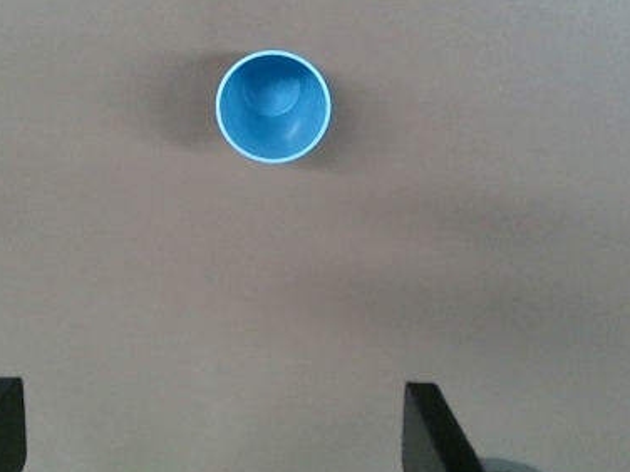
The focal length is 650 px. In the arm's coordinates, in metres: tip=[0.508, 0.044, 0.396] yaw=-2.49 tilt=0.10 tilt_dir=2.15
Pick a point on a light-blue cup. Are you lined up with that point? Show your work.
Light-blue cup: pixel (275, 99)
Spot straight below the gripper: (245, 151)
Offset right in the picture ≈ 0.024 m
Offset up in the picture ≈ 0.026 m
Picture right, in the arm's axes = (cos(yaw), sin(yaw)) = (cos(-2.49), sin(-2.49)) = (-0.795, -0.606)
Picture up, in the arm's axes = (-sin(yaw), cos(yaw)) = (0.606, -0.795)
Move = offset right · picture right + offset up · picture up = 0.024 · (-0.795, -0.606) + 0.026 · (0.606, -0.795) = (-0.003, -0.035) m
Goal = tip + move = (0.508, 0.044) + (-0.003, -0.035) = (0.505, 0.009) m
Length of the move = √((-0.003)² + (-0.035)²) = 0.035 m
Lined up (within 0.02 m)? 0.035 ≥ 0.02, so no
